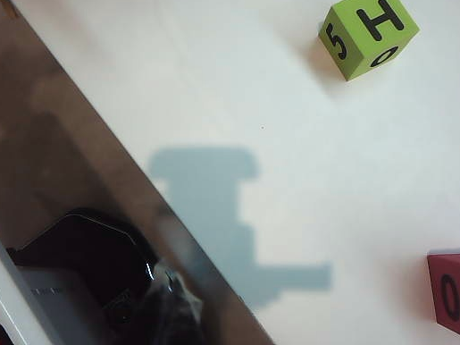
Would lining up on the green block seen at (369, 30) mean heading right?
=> Yes.
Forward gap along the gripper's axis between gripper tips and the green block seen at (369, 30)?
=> Roughly 0.253 meters.
